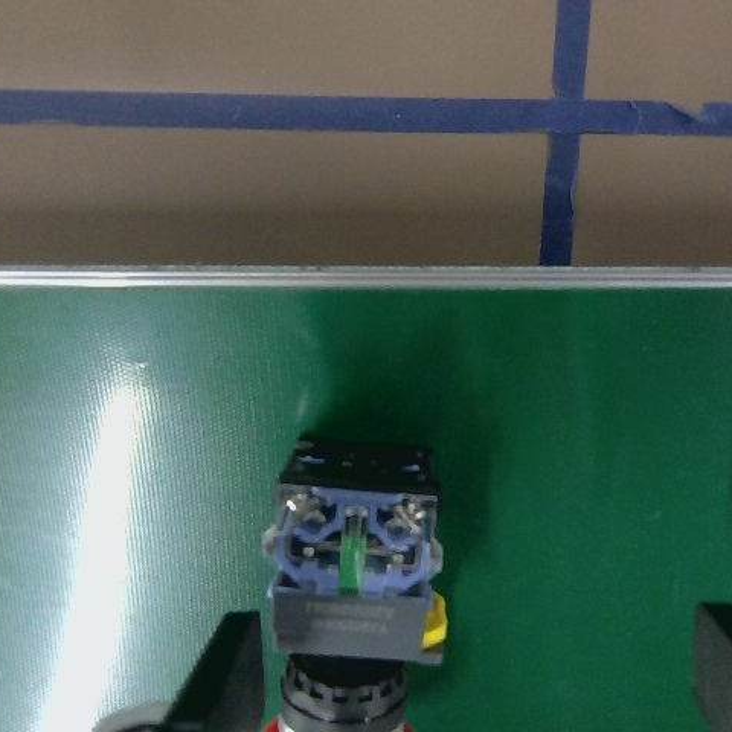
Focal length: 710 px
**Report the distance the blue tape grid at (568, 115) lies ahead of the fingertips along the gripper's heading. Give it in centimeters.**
7.1 cm

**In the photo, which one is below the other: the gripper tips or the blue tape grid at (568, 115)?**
The gripper tips

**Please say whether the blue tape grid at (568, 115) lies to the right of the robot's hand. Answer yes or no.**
Yes

